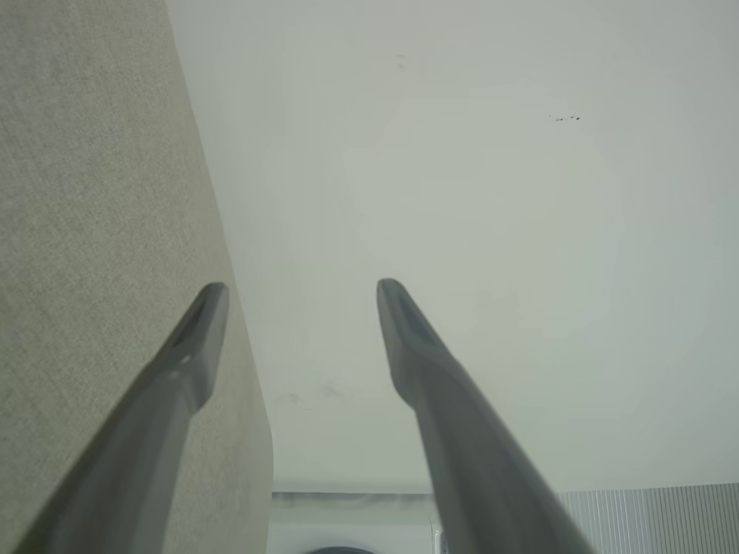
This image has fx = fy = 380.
How far back is pixel (686,347) relative to pixel (667,195), as seen by the camera in centimetres? Roughly is fine. 23 cm
depth from camera for pixel (140,156)
(in centimetres) Roughly is fine. 23 cm
Identify the one closer to the camera: pixel (331,413) or pixel (63,147). pixel (63,147)
Pixel (34,415) is less than 33 cm from camera, true? yes
How much distance separates the camera from pixel (317,228) in centimetres? Roughly is fine. 67 cm
